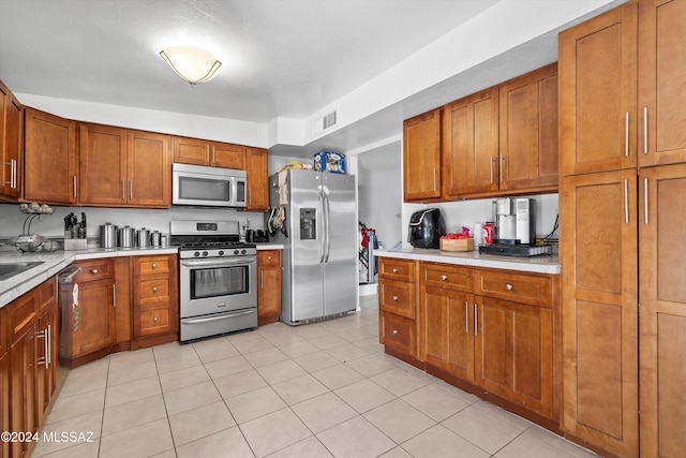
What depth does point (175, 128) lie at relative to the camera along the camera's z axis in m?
3.79

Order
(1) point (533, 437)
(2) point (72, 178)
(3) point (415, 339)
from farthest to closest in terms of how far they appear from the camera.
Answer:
(2) point (72, 178), (3) point (415, 339), (1) point (533, 437)

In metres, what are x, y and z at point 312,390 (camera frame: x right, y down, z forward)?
(-0.22, 1.15, 2.34)

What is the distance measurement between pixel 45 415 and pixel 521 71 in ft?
12.1

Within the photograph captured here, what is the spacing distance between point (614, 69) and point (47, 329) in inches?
131

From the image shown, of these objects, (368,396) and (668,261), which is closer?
(668,261)

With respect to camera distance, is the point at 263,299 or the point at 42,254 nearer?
the point at 42,254

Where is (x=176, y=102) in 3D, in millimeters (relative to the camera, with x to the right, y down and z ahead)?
(-1772, -1344, 3488)

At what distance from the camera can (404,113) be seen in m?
3.00

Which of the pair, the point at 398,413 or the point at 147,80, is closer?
the point at 398,413

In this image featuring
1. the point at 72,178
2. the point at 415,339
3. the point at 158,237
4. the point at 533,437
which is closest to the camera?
the point at 533,437

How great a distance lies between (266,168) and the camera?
4.34 m

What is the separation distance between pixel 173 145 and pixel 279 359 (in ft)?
8.68

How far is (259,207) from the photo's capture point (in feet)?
14.1

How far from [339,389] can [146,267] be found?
7.38ft

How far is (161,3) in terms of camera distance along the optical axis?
194 cm

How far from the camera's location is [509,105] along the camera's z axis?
231 centimetres

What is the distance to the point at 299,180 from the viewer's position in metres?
3.90

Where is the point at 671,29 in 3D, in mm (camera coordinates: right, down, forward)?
(1416, -860, 1415)

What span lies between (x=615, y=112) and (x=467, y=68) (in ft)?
2.94

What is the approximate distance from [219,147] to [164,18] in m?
1.99

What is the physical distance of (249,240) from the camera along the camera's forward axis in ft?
14.2

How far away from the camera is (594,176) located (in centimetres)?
166
